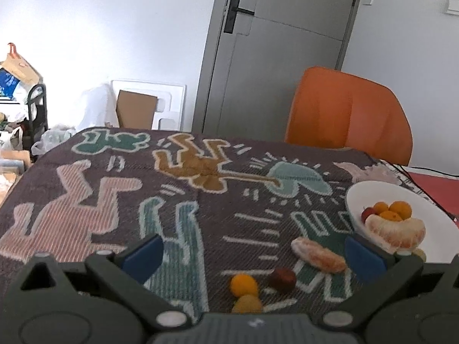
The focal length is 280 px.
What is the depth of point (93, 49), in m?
1.383
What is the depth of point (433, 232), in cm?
37.6
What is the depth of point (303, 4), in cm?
151.6
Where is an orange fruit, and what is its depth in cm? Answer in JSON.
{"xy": [401, 207], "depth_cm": 38.8}
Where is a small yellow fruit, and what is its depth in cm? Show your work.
Pixel: (242, 285)
Opposite edges: (229, 286), (258, 286)
Apparent size = 258 − 229 = 29 px
Physical size ≈ 2.5 cm
Depth = focal length × physical size ÷ apparent size = 280 × 2.5 ÷ 29 = 24.1 cm
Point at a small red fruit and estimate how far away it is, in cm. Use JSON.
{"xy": [369, 211], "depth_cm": 37.3}
